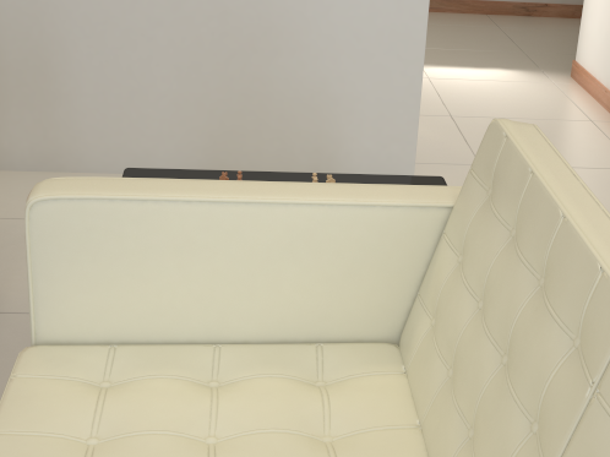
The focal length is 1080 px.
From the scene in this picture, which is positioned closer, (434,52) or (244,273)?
(244,273)

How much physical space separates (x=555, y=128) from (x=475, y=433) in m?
3.68

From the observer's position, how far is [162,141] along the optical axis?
13.8ft

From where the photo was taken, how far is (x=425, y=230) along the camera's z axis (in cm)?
206

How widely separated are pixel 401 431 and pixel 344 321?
0.33m

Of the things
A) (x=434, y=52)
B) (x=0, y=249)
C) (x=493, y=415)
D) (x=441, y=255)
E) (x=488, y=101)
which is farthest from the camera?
(x=434, y=52)

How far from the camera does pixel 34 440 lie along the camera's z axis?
1.81m

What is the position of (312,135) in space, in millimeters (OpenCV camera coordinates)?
(32, -362, 4214)

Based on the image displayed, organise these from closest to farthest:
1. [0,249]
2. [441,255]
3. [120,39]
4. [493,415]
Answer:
[493,415], [441,255], [0,249], [120,39]

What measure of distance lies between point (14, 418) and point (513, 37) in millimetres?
5572

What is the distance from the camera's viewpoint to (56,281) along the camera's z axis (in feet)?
6.75

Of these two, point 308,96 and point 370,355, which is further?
point 308,96

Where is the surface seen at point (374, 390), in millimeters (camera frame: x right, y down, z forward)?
(126, 293, 1966)

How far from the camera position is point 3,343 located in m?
2.98

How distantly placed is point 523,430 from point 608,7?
4.41 meters

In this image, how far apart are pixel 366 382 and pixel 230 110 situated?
232 centimetres

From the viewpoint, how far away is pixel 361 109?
4.18 m

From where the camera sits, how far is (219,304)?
6.87 feet

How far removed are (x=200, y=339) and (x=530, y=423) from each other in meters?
0.84

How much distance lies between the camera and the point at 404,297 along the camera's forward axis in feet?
6.91

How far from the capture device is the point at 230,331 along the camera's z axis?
83.3 inches

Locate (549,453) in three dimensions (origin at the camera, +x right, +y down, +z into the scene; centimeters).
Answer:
(31, 28, 135)

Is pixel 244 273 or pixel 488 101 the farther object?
pixel 488 101
